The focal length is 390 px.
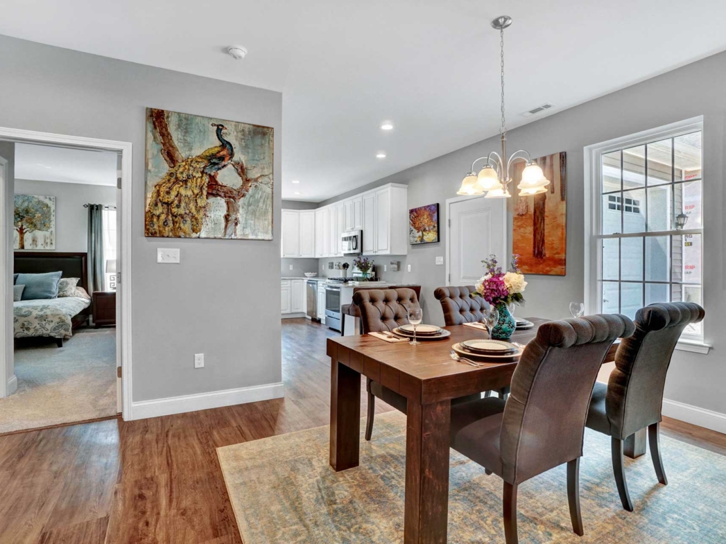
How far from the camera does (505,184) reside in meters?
2.42

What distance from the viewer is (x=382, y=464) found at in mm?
2189

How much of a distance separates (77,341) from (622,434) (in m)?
6.38

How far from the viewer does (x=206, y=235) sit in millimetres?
3017

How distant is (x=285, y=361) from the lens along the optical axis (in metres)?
4.51

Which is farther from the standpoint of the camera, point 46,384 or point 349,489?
point 46,384

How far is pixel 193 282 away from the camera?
118 inches

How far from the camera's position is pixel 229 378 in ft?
10.3

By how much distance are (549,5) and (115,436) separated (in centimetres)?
370

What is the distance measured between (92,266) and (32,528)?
6.34 meters

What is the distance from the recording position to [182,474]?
210cm

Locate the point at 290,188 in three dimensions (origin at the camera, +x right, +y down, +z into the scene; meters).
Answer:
(-1.34, -1.54, 7.17)

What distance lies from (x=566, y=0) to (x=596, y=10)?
0.73 feet

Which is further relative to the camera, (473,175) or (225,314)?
(225,314)

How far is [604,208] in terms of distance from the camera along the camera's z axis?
3.36 metres

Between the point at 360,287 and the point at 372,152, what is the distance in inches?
79.9

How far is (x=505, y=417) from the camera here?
1438 millimetres

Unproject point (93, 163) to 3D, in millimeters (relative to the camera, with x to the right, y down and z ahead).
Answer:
(-3823, -1547, 5581)

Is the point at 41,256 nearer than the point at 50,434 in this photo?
No

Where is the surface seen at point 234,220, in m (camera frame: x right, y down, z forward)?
(-1.02, -0.41, 3.10)

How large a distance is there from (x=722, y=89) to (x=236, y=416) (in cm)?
406

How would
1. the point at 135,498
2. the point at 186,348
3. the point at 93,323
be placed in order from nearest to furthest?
the point at 135,498 < the point at 186,348 < the point at 93,323

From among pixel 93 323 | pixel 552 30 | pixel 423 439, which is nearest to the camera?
pixel 423 439
